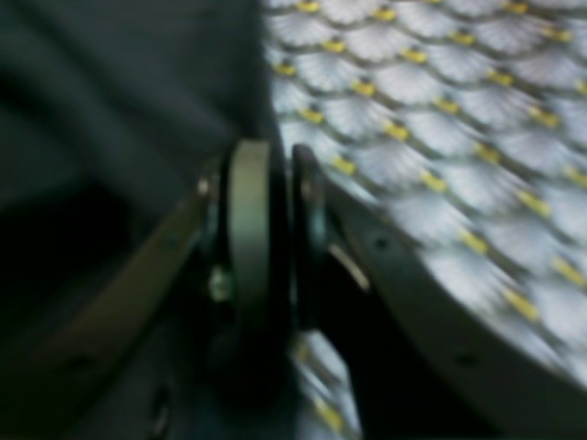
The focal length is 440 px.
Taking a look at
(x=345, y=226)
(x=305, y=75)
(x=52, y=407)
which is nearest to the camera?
(x=52, y=407)

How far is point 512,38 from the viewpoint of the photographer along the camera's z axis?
21.2 cm

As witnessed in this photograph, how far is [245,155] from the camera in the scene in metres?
0.106

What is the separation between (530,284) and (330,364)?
0.083m

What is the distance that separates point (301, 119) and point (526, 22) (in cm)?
12.1

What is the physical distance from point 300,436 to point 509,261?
10.4cm

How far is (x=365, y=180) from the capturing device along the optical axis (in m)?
0.190

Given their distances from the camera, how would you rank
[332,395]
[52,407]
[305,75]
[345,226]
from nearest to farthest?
[52,407] < [345,226] < [332,395] < [305,75]

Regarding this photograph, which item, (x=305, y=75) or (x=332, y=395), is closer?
(x=332, y=395)

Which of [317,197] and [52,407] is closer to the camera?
[52,407]

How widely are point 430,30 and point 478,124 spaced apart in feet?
0.180

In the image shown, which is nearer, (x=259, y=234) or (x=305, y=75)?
(x=259, y=234)

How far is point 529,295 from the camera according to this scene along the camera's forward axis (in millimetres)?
173

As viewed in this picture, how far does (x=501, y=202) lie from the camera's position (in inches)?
7.31

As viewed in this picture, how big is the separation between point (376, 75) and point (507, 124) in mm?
62

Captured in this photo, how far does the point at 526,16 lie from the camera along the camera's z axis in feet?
0.707

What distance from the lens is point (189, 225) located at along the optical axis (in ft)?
0.293

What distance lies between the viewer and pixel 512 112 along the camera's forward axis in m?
0.199

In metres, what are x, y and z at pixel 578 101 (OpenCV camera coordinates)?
(0.127, -0.053, 0.200)

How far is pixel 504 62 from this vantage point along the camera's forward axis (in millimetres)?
207

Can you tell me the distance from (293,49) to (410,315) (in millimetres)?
176

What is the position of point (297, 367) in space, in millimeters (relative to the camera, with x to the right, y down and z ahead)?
(1, 55, 166)

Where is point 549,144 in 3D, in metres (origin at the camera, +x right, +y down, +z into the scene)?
(0.110, -0.033, 0.194)
